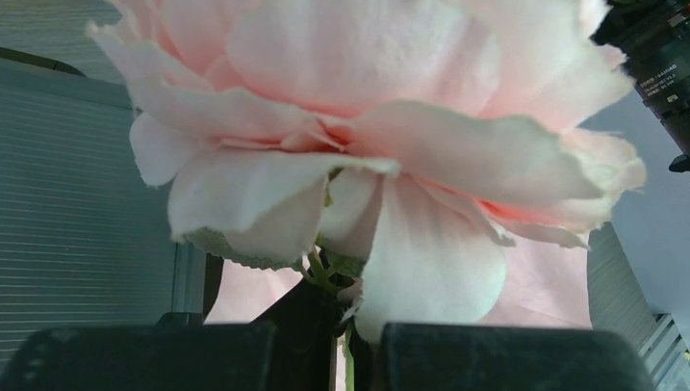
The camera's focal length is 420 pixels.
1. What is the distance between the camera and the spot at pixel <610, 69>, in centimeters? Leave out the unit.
7.0
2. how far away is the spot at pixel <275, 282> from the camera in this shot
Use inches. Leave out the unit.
14.3
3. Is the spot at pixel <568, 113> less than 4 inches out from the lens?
Yes.
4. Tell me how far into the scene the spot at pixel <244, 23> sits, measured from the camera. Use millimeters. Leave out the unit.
63
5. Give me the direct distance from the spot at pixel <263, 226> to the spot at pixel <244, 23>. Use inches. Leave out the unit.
1.2
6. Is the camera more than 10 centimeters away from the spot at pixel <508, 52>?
No.
